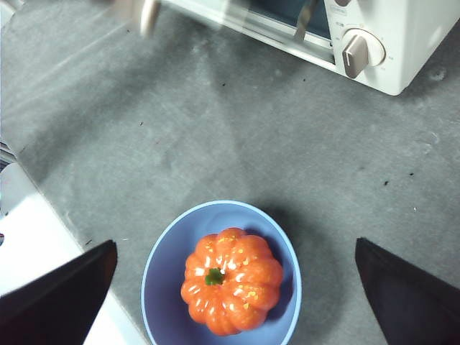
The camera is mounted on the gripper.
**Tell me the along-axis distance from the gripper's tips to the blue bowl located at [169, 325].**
approx. 4.0 inches

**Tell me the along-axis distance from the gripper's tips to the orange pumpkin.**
approx. 3.7 inches

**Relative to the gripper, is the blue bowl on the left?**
yes

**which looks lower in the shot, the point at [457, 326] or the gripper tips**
the point at [457, 326]

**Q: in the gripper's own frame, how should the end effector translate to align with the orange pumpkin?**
0.1 inches to the left, 3.5 inches down

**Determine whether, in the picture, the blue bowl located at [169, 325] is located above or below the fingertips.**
below

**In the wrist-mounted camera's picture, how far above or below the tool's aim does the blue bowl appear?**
5.7 inches down

